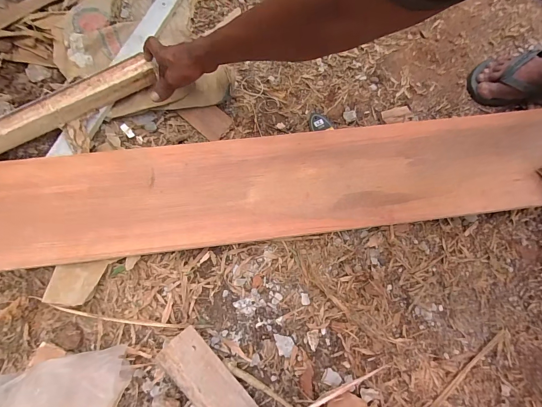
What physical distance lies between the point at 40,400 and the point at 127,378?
0.325 feet

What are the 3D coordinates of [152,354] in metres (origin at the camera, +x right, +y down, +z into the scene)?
(-0.168, 0.216, 0.448)

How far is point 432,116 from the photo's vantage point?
599 mm

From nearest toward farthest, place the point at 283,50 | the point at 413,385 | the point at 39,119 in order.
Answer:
the point at 283,50 < the point at 413,385 < the point at 39,119

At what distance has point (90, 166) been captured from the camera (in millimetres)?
531

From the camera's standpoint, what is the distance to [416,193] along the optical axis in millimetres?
515

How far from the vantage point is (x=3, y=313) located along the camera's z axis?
470 millimetres

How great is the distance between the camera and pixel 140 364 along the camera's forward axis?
44.3cm

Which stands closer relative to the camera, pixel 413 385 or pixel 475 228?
pixel 413 385

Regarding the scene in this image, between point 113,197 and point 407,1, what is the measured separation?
18.78 inches

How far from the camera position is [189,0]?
0.716m

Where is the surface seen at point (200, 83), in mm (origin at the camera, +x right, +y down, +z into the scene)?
(-133, -229, 594)

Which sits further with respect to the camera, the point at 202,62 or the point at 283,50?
the point at 202,62

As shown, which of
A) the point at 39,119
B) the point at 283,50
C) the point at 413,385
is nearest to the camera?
the point at 283,50

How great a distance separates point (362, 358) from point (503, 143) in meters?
0.457

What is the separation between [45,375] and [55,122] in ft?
1.318

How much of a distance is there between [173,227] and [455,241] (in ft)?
1.525

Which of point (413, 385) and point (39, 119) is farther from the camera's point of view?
point (39, 119)

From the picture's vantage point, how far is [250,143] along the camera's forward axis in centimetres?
54.3

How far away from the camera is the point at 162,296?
481 millimetres

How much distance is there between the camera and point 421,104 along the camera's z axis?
1.985 ft

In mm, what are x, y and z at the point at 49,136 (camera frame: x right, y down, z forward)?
(-412, -125, 590)

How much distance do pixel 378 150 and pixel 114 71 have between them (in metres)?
0.500
